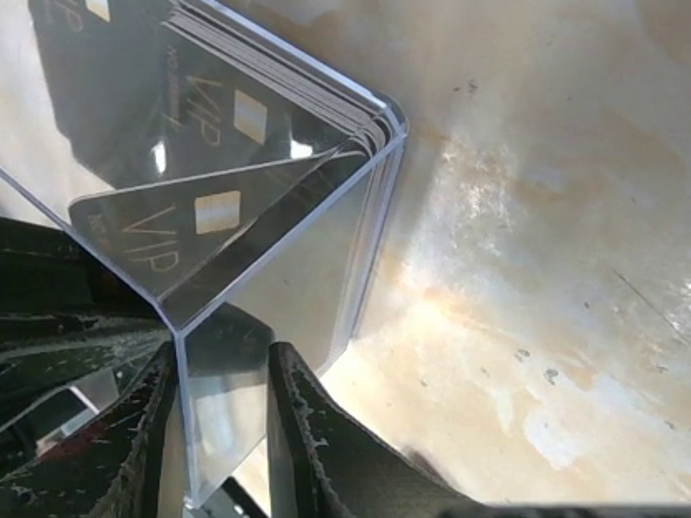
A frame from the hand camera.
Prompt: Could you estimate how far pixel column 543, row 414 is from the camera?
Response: 0.157 m

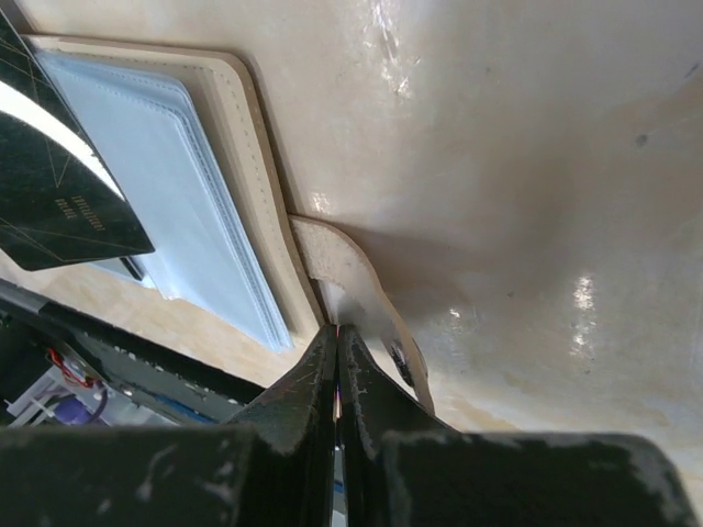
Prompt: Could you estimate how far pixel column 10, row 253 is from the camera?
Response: 0.171 m

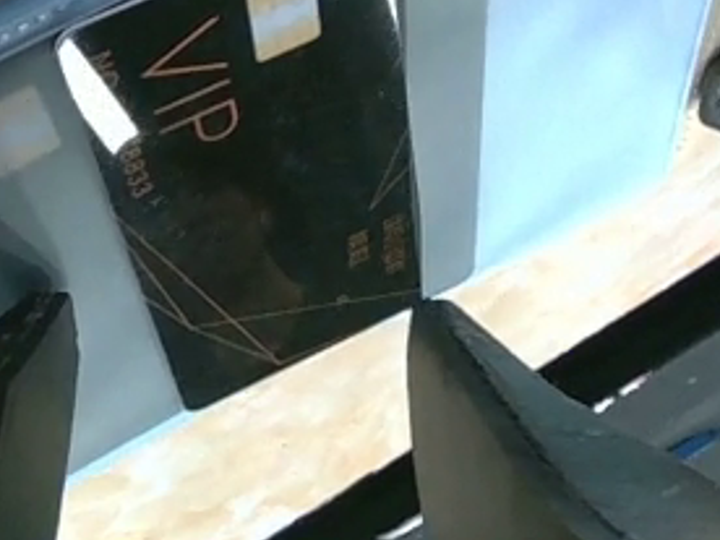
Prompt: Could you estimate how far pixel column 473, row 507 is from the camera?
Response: 0.106 m

